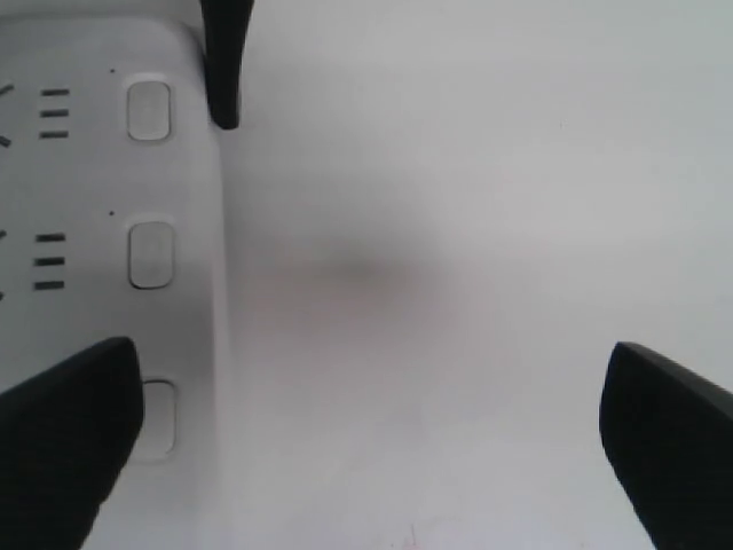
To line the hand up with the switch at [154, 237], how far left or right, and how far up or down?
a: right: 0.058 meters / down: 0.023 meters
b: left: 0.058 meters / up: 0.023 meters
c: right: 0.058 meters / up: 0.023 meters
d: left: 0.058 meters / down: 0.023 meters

b

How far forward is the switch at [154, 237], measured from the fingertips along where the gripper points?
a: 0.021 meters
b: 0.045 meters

b

